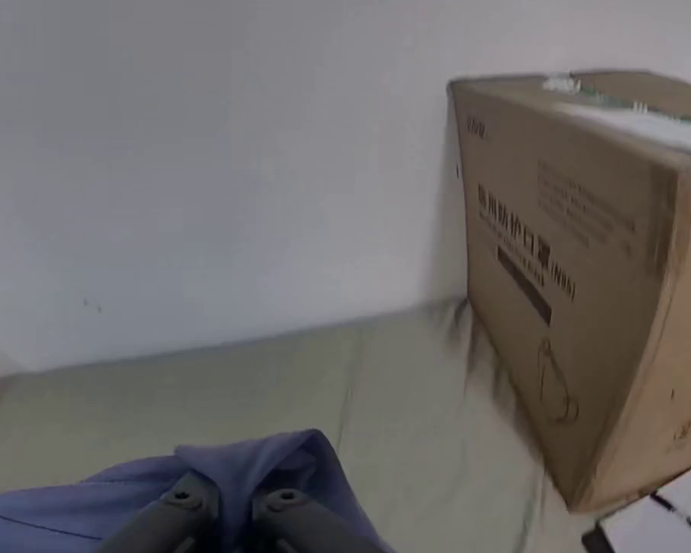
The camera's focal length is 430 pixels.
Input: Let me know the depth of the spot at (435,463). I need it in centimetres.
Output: 67.0 cm
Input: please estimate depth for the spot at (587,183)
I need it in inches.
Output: 18.3 in
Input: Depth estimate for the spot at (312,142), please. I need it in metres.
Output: 0.865 m
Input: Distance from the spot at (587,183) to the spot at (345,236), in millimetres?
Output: 582 mm
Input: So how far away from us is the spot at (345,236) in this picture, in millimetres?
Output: 971 mm
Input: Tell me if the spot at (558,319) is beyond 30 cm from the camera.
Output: Yep
